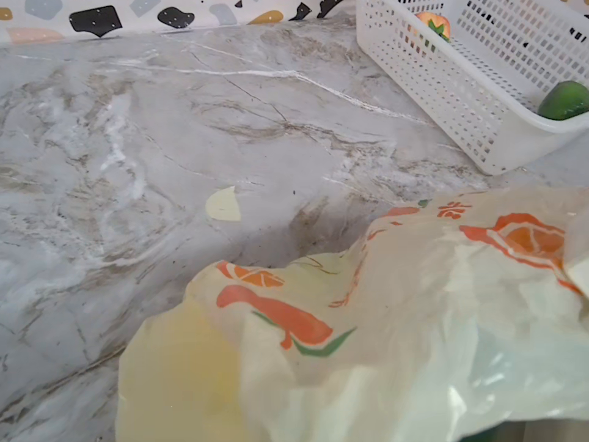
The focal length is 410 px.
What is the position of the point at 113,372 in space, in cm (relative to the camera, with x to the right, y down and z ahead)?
(-12.1, 9.4, 28.9)

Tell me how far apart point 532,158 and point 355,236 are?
209 millimetres

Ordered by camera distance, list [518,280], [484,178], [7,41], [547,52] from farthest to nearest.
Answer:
[547,52] → [7,41] → [484,178] → [518,280]

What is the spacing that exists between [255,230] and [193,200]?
63 millimetres

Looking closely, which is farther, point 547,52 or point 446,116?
point 547,52

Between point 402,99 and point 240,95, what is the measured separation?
0.690 ft

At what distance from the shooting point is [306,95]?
1.627 feet

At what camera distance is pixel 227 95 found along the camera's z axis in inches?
18.66

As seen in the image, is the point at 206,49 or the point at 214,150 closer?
the point at 214,150

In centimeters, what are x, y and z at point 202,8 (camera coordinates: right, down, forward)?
(-12.9, -28.0, 56.6)

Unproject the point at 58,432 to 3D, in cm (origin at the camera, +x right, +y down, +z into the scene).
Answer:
(-14.3, 11.9, 26.5)

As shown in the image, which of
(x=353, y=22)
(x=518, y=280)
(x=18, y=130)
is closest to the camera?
(x=518, y=280)

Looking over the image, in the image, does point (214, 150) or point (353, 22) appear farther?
point (353, 22)

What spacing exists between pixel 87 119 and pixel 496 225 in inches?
15.92

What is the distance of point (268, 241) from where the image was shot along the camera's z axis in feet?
1.199

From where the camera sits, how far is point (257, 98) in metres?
0.480

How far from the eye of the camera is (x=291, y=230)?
0.376 metres

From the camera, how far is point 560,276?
0.125m

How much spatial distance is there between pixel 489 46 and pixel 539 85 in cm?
9.8

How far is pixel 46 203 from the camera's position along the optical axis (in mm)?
357

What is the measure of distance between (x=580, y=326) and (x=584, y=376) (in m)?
0.013

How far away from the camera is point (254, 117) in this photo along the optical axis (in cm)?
46.0

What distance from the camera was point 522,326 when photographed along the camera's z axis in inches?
4.47
